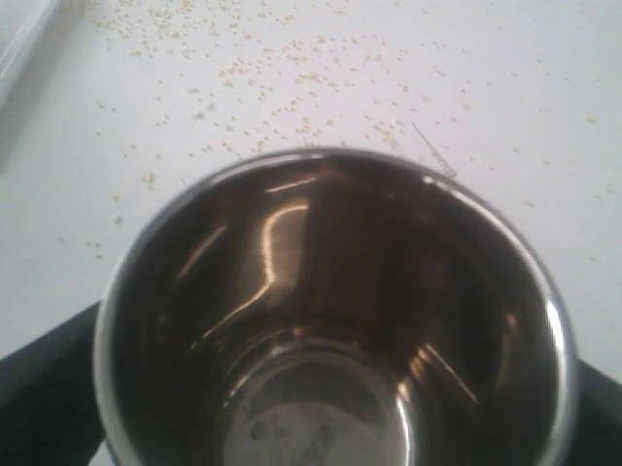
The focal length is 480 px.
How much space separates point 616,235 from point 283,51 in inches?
7.17

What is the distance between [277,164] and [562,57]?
8.98 inches

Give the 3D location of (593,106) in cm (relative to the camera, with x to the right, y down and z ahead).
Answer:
(13.7, -5.2, 23.4)

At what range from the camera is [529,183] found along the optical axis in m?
0.20

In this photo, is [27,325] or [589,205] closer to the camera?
[27,325]

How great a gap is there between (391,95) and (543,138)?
7.3 centimetres

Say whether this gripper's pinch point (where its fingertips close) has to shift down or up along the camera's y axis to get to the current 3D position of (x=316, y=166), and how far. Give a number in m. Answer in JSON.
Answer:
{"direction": "up", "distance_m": 0.044}

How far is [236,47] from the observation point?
0.877ft

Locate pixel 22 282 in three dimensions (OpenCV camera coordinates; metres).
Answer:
(-0.096, 0.023, 0.163)

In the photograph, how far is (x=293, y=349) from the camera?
145 millimetres

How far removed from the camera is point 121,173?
0.652 ft

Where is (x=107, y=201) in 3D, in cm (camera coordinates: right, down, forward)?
(-7.9, -0.5, 18.8)

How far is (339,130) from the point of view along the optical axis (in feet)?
0.72

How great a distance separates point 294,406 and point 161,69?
18.7 cm

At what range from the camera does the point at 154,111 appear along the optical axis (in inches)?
8.94

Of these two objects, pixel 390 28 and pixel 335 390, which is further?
pixel 390 28

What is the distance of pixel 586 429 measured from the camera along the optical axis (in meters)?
0.07

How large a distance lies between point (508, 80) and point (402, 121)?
0.07 meters

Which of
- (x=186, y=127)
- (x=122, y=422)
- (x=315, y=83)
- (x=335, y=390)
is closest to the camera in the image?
(x=122, y=422)

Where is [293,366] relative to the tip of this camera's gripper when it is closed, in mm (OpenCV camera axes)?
(-6, 12, 24)

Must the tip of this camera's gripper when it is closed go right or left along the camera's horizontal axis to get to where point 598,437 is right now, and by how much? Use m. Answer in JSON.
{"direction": "right", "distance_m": 0.037}

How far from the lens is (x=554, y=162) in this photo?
20.7 centimetres

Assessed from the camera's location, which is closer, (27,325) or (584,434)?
(584,434)

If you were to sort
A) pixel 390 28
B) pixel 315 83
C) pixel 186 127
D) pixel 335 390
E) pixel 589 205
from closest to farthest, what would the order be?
pixel 335 390, pixel 589 205, pixel 186 127, pixel 315 83, pixel 390 28

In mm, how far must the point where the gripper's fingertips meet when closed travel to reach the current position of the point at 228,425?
37

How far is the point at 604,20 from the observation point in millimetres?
292

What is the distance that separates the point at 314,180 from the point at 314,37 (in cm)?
19.2
